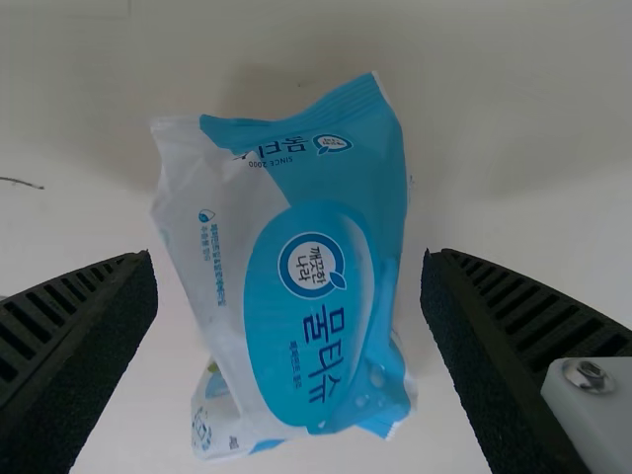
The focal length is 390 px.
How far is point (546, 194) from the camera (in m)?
0.17
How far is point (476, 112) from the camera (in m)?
0.16
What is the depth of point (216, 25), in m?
0.15
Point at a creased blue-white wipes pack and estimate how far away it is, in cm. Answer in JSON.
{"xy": [279, 214], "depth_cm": 11.1}
